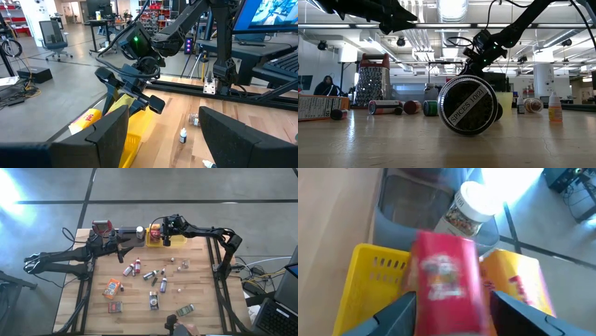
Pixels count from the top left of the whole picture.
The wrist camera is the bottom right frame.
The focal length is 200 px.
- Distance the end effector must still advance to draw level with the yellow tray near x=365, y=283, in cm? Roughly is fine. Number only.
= 9
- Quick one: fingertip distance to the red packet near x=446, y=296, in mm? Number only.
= 9
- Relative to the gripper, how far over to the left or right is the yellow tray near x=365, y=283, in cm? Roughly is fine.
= left by 9
